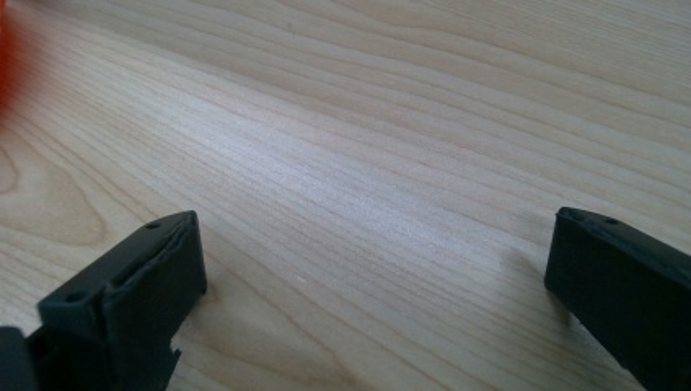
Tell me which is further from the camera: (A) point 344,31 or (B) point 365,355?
(A) point 344,31

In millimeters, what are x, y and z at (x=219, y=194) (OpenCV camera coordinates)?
(-40, 0, 113)

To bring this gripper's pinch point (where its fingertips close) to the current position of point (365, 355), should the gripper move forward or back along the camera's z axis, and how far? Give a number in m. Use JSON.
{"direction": "back", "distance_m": 0.020}

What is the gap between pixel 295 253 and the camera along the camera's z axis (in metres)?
0.10

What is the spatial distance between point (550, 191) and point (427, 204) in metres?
0.04

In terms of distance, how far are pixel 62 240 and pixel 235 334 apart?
62 mm

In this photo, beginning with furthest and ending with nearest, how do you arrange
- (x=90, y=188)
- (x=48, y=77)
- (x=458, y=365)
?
(x=48, y=77)
(x=90, y=188)
(x=458, y=365)

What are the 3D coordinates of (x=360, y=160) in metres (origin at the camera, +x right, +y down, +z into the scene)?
(0.005, -0.011, 0.117)

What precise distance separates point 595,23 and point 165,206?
179 mm

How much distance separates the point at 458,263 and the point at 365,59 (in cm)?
8.4

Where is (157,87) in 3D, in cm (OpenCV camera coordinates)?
(-7.0, -4.1, 13.2)

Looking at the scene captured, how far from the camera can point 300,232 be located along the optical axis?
107mm

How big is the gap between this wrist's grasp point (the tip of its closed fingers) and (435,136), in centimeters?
3.6

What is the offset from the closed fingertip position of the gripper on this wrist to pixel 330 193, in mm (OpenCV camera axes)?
(-14, -7, 0)

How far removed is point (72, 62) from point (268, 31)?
0.08 metres

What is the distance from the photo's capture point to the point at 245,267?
10.3cm

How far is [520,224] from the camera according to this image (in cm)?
10.7

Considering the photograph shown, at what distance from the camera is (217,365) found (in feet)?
0.30

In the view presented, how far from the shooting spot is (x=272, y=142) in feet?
0.40

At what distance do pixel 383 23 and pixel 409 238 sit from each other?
0.09 m

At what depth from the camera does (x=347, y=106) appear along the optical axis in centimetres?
12.7

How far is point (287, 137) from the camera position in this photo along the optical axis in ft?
0.40

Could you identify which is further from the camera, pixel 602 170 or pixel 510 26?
pixel 510 26

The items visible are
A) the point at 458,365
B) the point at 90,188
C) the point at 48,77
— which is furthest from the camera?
the point at 48,77

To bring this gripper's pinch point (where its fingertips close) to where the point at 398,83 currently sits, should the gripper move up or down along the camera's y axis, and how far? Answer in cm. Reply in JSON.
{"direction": "up", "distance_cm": 4.8}

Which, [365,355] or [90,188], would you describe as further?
[90,188]

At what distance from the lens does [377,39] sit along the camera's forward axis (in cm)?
14.1
